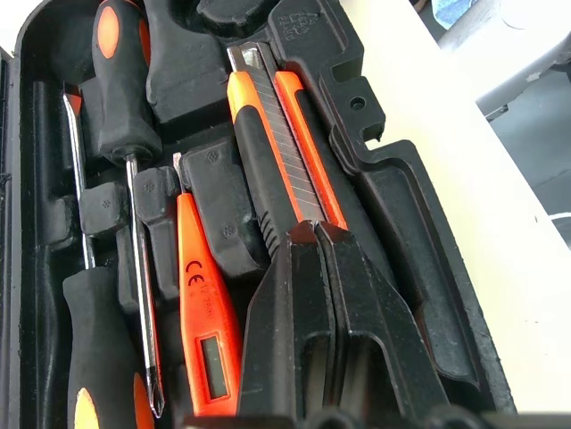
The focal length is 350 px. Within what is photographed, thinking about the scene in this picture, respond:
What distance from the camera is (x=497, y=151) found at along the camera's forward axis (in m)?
0.126

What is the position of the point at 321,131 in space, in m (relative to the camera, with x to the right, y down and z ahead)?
(0.013, -0.029, 0.123)

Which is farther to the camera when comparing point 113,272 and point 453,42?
point 453,42

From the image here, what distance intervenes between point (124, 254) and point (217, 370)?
53 millimetres

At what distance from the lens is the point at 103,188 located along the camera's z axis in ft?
0.428

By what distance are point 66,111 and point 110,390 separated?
125mm

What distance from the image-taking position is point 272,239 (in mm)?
107

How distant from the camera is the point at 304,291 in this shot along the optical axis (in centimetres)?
6.4

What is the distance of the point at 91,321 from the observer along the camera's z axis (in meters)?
0.115

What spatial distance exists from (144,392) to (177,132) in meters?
0.099

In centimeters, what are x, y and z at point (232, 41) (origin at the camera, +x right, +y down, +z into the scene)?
(-2.3, -7.7, 15.4)

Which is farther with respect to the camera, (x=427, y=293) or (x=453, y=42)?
(x=453, y=42)

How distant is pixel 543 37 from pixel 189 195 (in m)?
0.306

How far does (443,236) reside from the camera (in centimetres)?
9.4

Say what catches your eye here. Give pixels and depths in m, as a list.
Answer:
- red tester screwdriver [201, 303]: 0.109 m
- utility knife [277, 135]: 0.119 m

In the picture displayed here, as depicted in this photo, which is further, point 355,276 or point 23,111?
point 23,111

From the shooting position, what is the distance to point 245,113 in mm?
121

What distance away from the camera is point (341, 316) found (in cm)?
6.1
